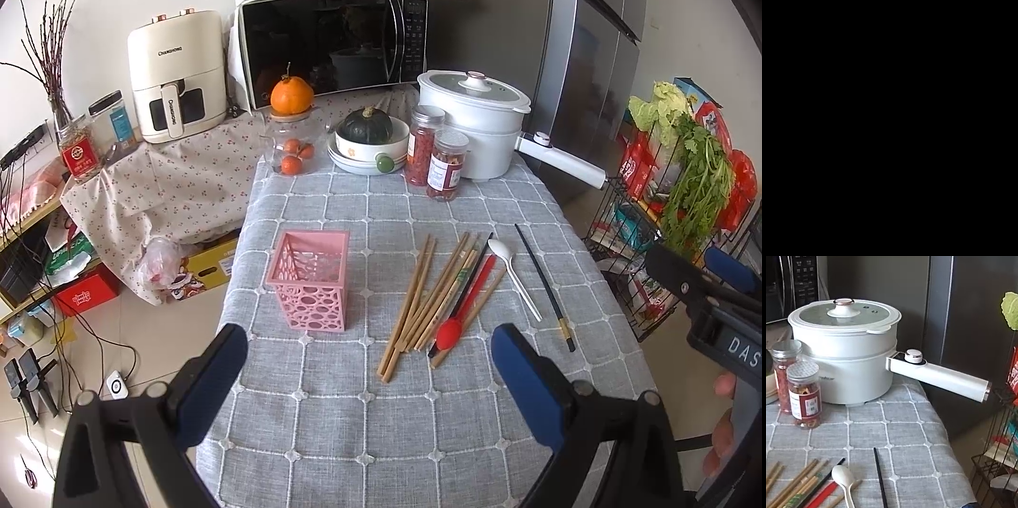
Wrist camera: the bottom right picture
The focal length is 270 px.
- Now determine: the surface at (869, 355) or the surface at (957, 421), which is farther from the camera?
- The surface at (957, 421) is more distant.
- Would you say the white electric pot located at (844, 347) is behind the surface at (992, 271), depth-wise, from the camera's view? (yes/no)
- no
- Tell me how far into the scene the surface at (835, 476) sits, measured from the camera.
- Around 0.387 m.
- How far does the surface at (779, 399) lie from the point of view of this shot?
- I'd say 0.560 m.
- How much distance separates the camera from the surface at (776, 393)?
- Close to 0.533 m.
